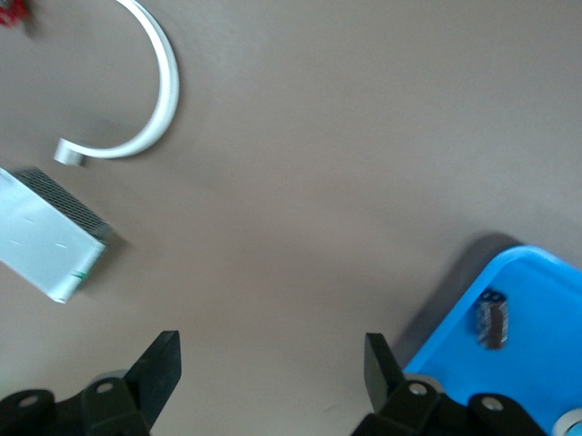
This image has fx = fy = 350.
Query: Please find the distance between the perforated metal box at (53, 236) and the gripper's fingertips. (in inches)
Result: 13.1 inches.
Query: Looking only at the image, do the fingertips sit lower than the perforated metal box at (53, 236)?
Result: Yes.
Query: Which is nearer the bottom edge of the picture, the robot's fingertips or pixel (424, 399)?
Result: Pixel (424, 399).
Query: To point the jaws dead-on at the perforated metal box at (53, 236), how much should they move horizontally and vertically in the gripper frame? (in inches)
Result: Left by 9.9 inches / up by 1.1 inches.
